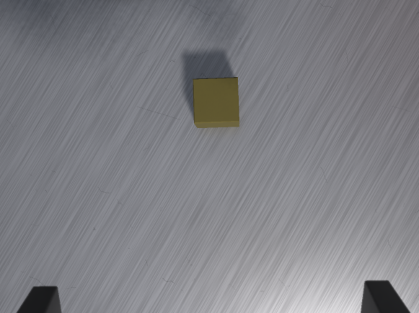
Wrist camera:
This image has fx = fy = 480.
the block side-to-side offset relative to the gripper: 0.4 cm right
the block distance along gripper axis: 14.7 cm
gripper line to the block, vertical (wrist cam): 1.8 cm up
